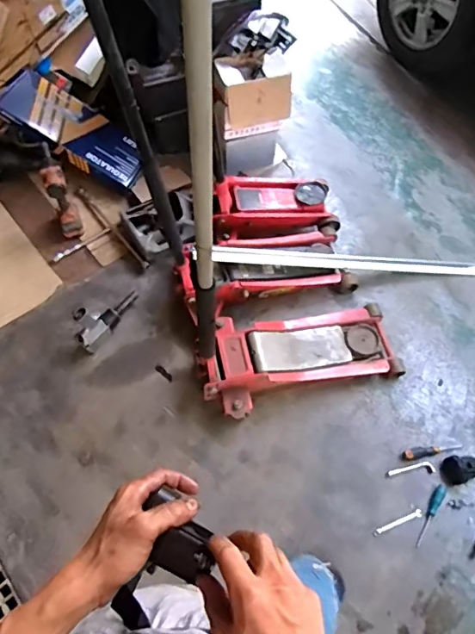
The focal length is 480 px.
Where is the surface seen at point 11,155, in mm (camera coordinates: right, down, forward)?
(-882, -630, 1878)

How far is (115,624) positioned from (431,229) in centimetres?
177.2

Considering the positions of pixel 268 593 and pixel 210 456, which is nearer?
pixel 268 593

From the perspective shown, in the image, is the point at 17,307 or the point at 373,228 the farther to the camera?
the point at 373,228

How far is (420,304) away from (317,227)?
46.0cm

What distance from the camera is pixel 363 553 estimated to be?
1.32m

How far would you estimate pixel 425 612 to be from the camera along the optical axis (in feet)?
4.18

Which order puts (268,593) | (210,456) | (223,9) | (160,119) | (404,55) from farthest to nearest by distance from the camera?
(404,55) > (160,119) > (223,9) > (210,456) > (268,593)

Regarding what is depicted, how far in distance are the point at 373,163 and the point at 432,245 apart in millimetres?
448

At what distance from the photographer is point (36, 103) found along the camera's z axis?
178.2 cm

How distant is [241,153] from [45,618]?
5.697ft

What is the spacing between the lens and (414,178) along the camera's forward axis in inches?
79.81

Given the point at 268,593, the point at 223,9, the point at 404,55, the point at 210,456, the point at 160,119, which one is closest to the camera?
the point at 268,593

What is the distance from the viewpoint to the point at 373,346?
1.57 meters

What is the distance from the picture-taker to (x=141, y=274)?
174.6 cm

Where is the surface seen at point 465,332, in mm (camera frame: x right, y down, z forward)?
(800, 53, 1691)

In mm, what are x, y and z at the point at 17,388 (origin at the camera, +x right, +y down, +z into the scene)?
(-689, 222, 1507)

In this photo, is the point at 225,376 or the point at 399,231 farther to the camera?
the point at 399,231

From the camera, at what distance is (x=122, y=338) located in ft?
5.25

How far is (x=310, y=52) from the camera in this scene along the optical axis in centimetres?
243.8

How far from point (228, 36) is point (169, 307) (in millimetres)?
919

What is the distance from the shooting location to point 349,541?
4.406 ft

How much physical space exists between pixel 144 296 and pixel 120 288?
0.313 ft
